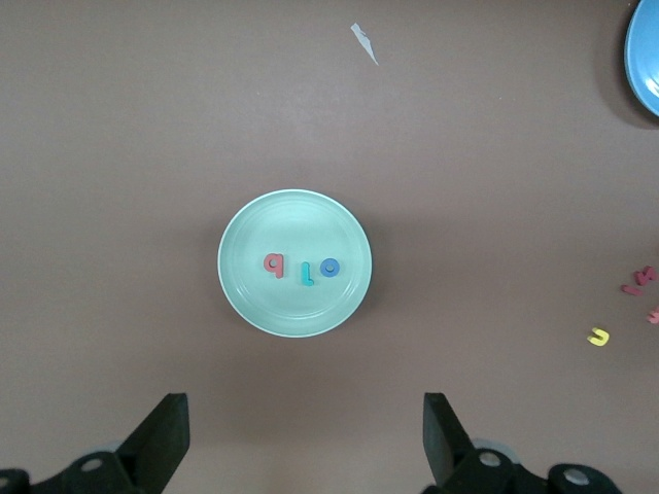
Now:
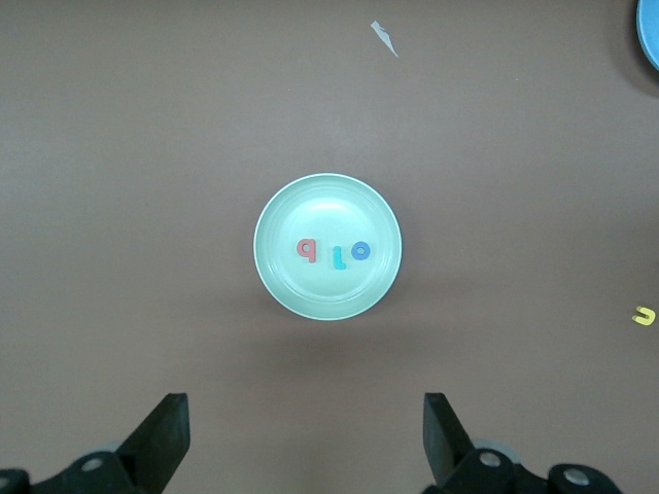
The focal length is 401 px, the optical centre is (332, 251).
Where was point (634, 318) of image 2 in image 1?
[589, 339]
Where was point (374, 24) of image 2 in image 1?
[354, 27]
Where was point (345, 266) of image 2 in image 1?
[313, 282]
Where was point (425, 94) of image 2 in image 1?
[405, 107]
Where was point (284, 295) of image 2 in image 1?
[250, 312]
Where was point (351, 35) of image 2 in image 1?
[329, 37]
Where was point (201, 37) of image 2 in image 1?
[160, 27]
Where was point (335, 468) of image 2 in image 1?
[297, 472]
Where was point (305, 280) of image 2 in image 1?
[271, 295]
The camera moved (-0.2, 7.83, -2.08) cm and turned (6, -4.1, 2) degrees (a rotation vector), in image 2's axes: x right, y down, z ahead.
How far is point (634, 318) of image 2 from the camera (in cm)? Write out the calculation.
Match in image 1: (589, 339)
Lens distortion: small
Without the rotation = (589, 339) rotated by (-6, 4.1, -2) degrees = (644, 380)
Disparity in y = 380 - 318 = 62 px
Pixels from centre = 380 - 251 = 129 px
Depth = (focal length · move down - pixels from centre · move ahead) / disparity = (401 · 7.83 - 129 · (-2.08)) / 62 = (3139.83 - (-268.32)) / 62 = 3408.15 / 62 = 55.0 cm
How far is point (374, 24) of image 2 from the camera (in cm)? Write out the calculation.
Match in image 1: (354, 27)
Lens distortion: small
Without the rotation = (354, 27) rotated by (-6, 4.1, -2) degrees = (374, 77)
Disparity in y = 77 - 24 = 53 px
Pixels from centre = 77 - 251 = -174 px
Depth = (focal length · move down - pixels from centre · move ahead) / disparity = (401 · 7.83 - (-174) · (-2.08)) / 53 = (3139.83 - 361.92) / 53 = 2777.91 / 53 = 52.4 cm
